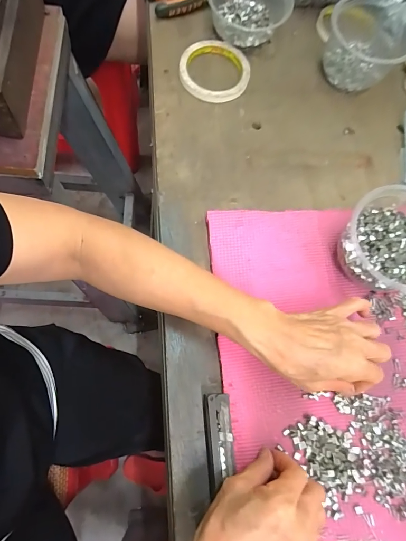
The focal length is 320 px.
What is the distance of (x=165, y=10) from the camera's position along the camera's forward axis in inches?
19.87

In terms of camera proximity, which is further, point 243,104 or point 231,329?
point 243,104

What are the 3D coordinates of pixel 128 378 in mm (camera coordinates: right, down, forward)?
(-130, 188, 520)

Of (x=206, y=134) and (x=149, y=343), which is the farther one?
(x=149, y=343)

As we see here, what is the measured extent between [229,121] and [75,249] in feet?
0.98

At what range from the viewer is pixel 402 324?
399mm

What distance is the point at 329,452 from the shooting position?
1.072ft

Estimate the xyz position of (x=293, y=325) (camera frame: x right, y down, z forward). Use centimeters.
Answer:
(8.3, 5.5, 31.1)

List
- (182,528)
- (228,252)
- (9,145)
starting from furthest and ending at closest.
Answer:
1. (9,145)
2. (228,252)
3. (182,528)

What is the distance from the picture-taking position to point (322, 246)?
41.9 cm

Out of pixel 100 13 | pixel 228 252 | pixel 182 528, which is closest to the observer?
pixel 182 528

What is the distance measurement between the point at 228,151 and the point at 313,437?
0.36m

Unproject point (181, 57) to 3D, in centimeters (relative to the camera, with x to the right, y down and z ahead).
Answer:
(-3.5, -28.6, 47.9)

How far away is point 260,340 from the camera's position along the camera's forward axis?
0.968 ft

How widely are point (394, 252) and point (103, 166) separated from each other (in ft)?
2.48

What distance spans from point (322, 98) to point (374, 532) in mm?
538

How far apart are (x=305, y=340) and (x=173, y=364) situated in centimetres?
13.9

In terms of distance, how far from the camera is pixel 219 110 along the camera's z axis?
1.568ft

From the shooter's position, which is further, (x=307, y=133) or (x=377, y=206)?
(x=307, y=133)

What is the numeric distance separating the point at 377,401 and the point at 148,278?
279 mm

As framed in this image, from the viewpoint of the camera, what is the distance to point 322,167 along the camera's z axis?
1.554 ft

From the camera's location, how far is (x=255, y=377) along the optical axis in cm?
34.6

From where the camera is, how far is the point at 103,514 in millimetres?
821
